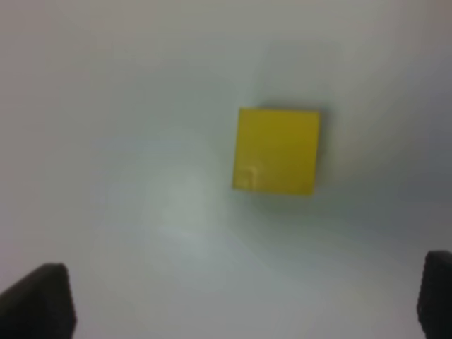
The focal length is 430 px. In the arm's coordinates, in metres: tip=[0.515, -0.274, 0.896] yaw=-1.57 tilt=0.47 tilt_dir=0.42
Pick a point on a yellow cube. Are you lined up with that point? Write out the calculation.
Yellow cube: at (277, 140)
Spot straight below the gripper: (270, 230)
Error right in the picture: about 0.006 m
Error up in the picture: about 0.047 m
Picture right, in the arm's axes = (cos(yaw), sin(yaw)) = (cos(-1.57), sin(-1.57)) = (0.001, -1.000)
Picture up, in the arm's axes = (-sin(yaw), cos(yaw)) = (1.000, 0.001)
Move = error right * picture right + error up * picture up = 0.006 * (0.001, -1.000) + 0.047 * (1.000, 0.001) = (0.047, -0.006) m
Target = tip + move = (0.515, -0.274) + (0.047, -0.006) = (0.562, -0.280) m
Length of the move = sqrt(0.047^2 + (-0.006)^2) = 0.047 m
Lined up (within 0.02 m)? 0.047 >= 0.02, so no
